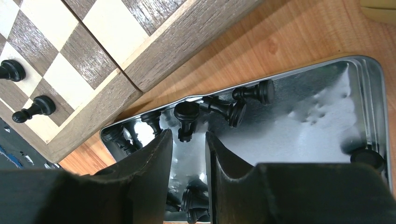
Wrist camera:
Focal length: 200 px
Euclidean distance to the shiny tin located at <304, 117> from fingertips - 7.9cm
